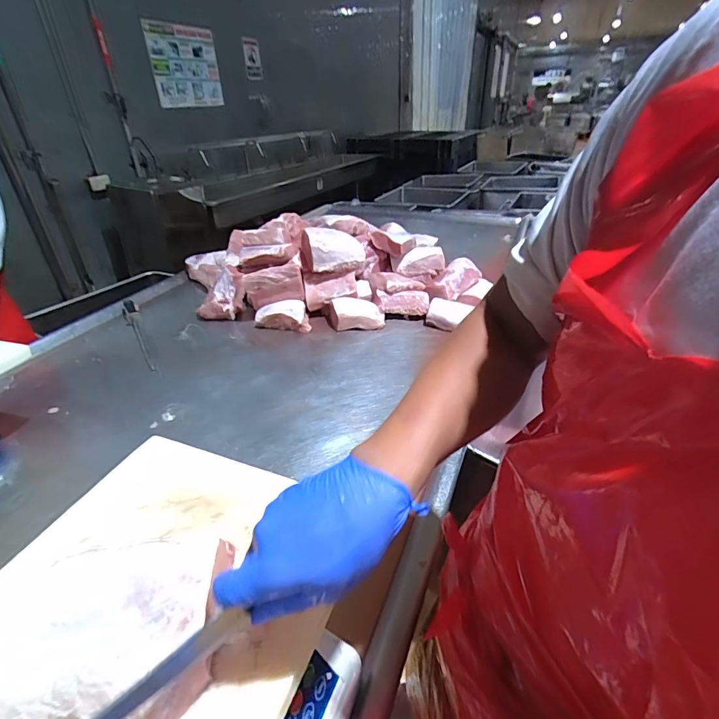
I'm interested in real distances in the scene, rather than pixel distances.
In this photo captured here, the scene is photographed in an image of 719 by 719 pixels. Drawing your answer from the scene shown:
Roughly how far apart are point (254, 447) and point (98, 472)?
0.288 m

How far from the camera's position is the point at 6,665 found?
0.891ft

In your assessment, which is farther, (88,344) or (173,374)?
(88,344)

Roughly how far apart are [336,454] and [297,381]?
25.8cm

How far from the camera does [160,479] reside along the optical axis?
1.533 feet

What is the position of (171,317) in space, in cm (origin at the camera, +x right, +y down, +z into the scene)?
(-57.6, -12.9, 124.7)

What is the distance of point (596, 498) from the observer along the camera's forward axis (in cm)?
19.3

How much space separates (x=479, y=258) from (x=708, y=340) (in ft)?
5.536

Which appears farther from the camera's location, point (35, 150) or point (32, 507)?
point (35, 150)

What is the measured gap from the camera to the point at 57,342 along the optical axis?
1.159 metres

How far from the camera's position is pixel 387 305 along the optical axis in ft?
3.878

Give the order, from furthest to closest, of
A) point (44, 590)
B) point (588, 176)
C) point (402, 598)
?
point (402, 598)
point (44, 590)
point (588, 176)

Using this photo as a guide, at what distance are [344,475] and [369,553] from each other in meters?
0.052

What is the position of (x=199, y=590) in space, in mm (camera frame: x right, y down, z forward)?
(-114, 164, 290)

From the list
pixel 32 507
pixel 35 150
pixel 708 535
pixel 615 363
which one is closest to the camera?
pixel 708 535

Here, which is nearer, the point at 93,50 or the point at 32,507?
the point at 32,507

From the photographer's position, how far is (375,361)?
3.300ft

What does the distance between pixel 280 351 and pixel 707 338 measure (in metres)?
0.973

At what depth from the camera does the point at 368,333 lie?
113.3 centimetres

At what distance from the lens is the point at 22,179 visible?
2129 millimetres

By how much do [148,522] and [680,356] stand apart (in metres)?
0.465

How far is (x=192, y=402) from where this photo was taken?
35.07 inches

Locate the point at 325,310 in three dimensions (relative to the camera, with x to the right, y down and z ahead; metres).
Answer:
(-0.102, -0.147, 1.213)
